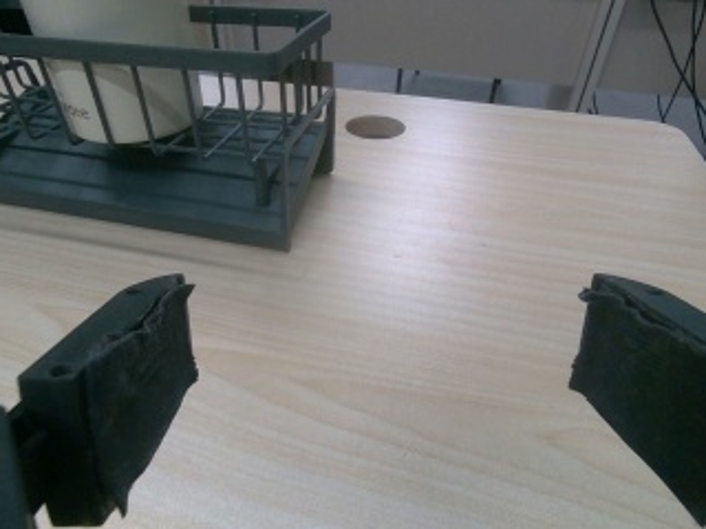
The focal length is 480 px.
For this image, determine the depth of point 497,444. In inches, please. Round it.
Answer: 7
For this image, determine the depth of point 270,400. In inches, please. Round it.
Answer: 8
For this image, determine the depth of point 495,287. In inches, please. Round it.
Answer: 10
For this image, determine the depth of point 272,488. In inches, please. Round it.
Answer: 6
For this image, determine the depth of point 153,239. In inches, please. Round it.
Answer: 11
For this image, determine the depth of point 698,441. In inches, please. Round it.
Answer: 3
